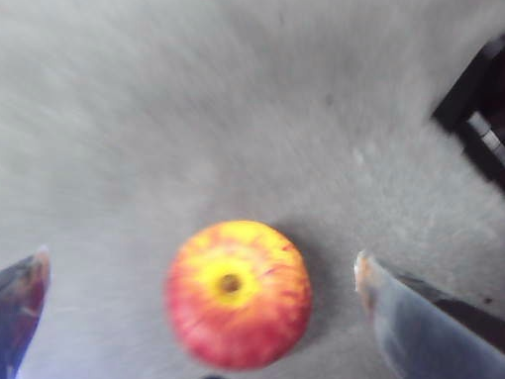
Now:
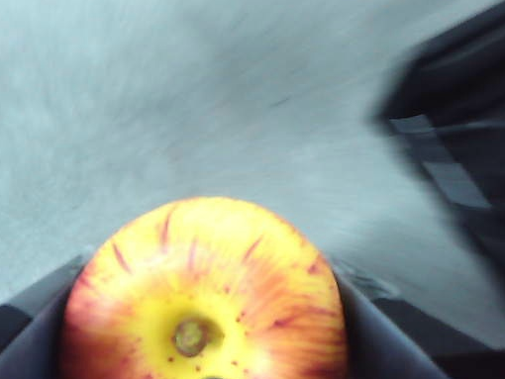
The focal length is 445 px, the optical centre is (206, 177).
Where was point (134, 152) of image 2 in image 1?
[174, 155]
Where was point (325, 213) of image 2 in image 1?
[382, 220]
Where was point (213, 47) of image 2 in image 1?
[256, 47]
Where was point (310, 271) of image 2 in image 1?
moved
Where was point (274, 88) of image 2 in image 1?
[323, 88]
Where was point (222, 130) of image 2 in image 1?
[267, 131]
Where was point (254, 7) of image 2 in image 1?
[300, 5]
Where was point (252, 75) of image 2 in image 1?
[298, 75]
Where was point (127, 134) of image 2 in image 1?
[166, 135]
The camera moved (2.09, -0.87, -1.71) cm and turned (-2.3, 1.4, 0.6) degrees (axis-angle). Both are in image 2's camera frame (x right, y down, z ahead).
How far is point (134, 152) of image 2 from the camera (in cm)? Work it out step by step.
Match in image 1: (174, 155)
Lens distortion: small
With the camera's turn undone = (174, 155) rotated by (2.3, -1.4, -0.6) degrees = (163, 137)
Disparity in x = 163 − 134 = 29 px
Pixels from centre = 163 − 206 = -43 px
Depth = (focal length × move right − pixels from centre × move ahead) ÷ disparity = (445 × 2.09 − (-43) × (-1.71)) ÷ 29 = (930.05 − 73.53) ÷ 29 = 856.52 ÷ 29 = 29.5 cm
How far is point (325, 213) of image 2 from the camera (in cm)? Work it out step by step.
Match in image 1: (382, 220)
Lens distortion: small
With the camera's turn undone = (382, 220) rotated by (2.3, -1.4, -0.6) degrees = (369, 200)
Disparity in x = 369 − 325 = 44 px
Pixels from centre = 369 − 206 = 163 px
Depth = (focal length × move right − pixels from centre × move ahead) ÷ disparity = (445 × 2.09 − 163 × (-1.71)) ÷ 44 = (930.05 − (-278.73)) ÷ 44 = 1208.78 ÷ 44 = 27.5 cm
